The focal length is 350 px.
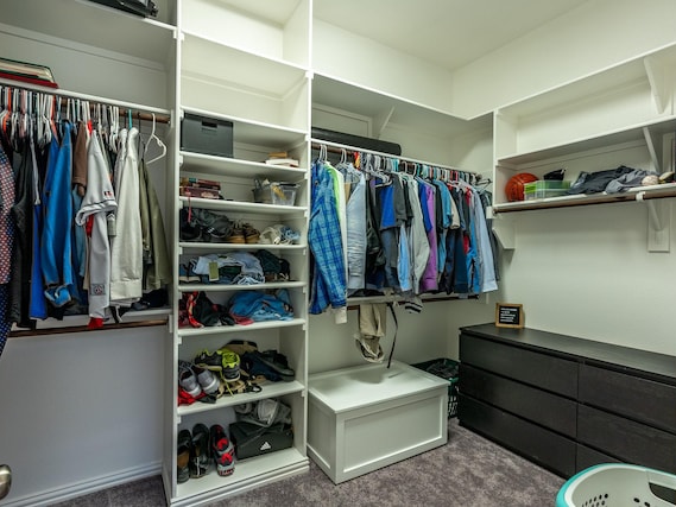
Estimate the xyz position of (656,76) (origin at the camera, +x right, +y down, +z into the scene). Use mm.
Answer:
(1692, -943, 1936)

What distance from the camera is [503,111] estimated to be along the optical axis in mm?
2548

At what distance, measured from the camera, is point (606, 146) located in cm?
222

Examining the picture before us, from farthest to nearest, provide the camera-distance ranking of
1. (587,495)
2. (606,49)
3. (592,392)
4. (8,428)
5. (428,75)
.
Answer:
(428,75), (606,49), (592,392), (8,428), (587,495)

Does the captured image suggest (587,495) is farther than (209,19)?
No

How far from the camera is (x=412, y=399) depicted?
2.12 m

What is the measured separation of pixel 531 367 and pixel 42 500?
2.66 metres

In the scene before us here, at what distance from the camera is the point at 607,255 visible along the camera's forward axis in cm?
224

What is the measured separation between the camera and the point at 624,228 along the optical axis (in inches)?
85.5

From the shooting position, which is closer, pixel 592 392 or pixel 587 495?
pixel 587 495

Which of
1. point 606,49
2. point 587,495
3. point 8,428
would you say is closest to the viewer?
point 587,495

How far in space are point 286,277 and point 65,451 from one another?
4.60 feet

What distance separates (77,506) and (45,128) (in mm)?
1751

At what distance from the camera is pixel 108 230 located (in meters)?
1.42

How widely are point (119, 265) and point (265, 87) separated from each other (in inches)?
55.0

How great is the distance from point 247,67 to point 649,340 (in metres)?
2.76

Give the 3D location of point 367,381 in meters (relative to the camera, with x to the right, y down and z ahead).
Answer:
(0.19, 0.85, 2.30)

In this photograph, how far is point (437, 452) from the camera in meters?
2.18

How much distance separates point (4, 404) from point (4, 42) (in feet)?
5.44

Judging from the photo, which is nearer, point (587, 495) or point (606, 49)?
point (587, 495)

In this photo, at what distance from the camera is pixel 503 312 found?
263 centimetres

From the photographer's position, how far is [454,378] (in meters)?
2.72

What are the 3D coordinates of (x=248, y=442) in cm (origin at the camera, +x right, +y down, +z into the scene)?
(-50, 106, 193)
